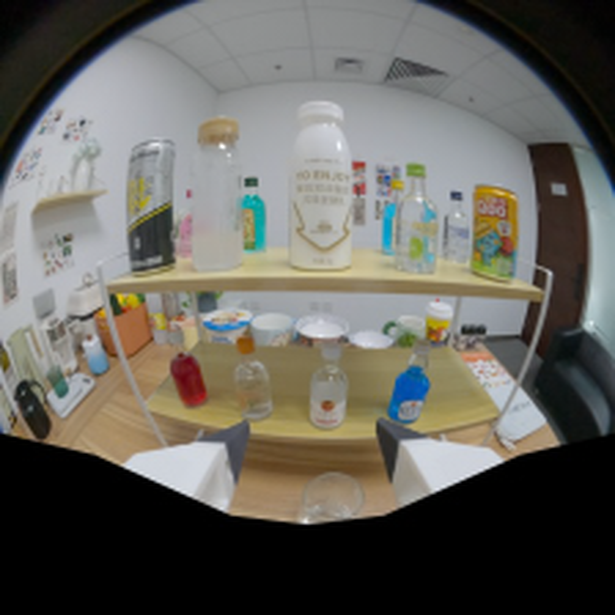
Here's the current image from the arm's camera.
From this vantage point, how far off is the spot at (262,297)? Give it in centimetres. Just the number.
215.4

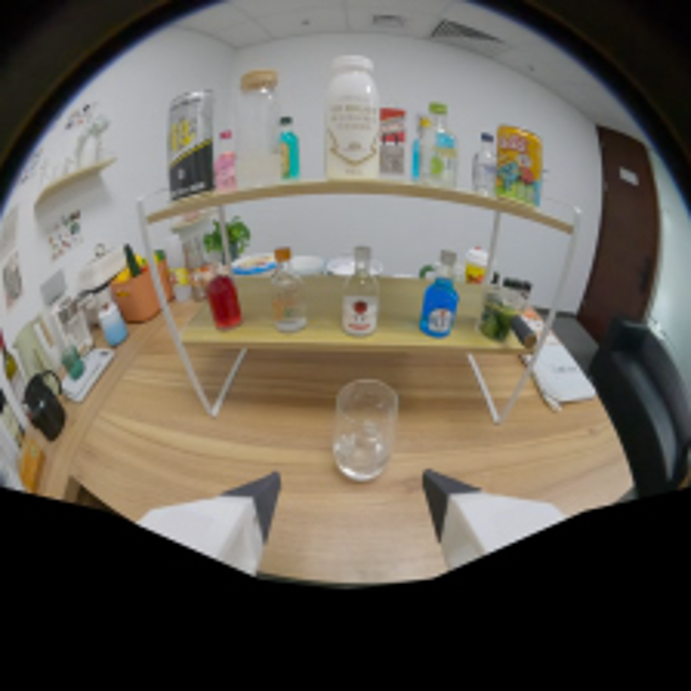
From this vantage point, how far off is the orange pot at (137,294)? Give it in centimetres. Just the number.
58.8

